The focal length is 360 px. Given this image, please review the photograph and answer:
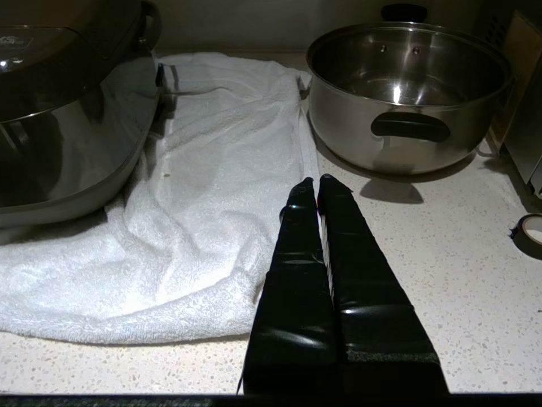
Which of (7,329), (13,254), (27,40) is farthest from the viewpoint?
(13,254)

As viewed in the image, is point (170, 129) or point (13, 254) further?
point (170, 129)

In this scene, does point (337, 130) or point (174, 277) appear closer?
point (174, 277)

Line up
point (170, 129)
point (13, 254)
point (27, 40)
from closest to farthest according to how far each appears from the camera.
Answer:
1. point (27, 40)
2. point (13, 254)
3. point (170, 129)

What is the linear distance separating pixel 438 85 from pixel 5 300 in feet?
1.97

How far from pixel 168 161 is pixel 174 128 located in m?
0.08

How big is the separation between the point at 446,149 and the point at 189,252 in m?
0.31

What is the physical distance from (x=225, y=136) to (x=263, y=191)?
132mm

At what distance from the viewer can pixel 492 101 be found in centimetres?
39.6

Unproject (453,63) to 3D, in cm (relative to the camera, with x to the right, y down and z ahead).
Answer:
(26.8, -20.6, 52.3)

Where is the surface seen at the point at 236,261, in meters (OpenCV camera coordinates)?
(-0.035, 0.059, 0.370)

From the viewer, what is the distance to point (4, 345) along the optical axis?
0.34m

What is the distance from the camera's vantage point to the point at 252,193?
447 millimetres

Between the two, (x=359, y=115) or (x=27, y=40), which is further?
(x=359, y=115)

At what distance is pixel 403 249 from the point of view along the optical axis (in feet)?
1.28

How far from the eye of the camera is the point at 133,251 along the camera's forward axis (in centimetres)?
38.7

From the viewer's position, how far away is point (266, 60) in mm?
671

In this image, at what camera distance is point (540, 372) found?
29.6 centimetres

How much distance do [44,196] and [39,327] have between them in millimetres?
118

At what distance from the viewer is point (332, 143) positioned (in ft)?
1.55

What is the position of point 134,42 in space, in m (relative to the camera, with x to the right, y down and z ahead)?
(-0.160, -0.188, 0.435)

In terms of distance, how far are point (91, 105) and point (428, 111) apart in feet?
1.07

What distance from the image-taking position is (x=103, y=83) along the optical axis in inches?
13.91
